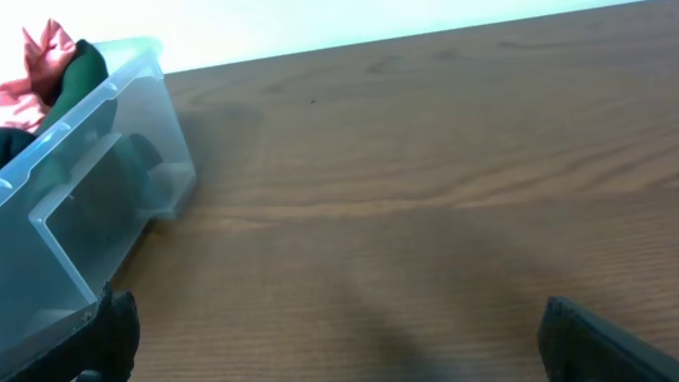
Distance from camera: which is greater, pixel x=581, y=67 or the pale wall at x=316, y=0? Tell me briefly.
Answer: My answer is the pale wall at x=316, y=0.
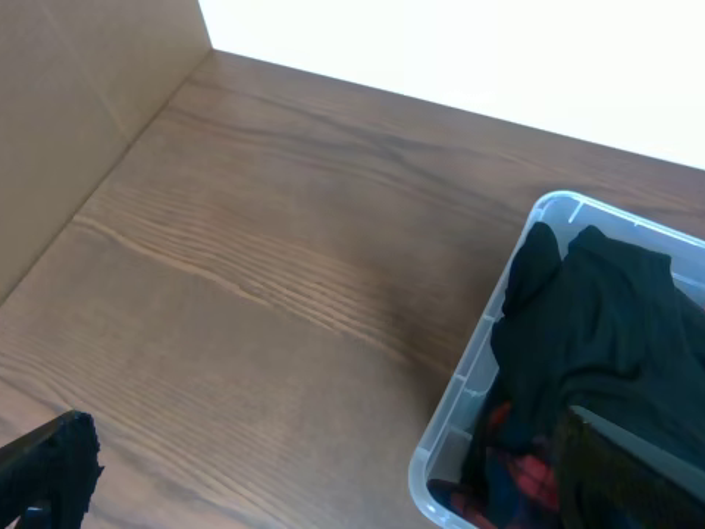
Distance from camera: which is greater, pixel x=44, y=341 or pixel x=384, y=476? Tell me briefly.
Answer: My answer is pixel x=44, y=341.
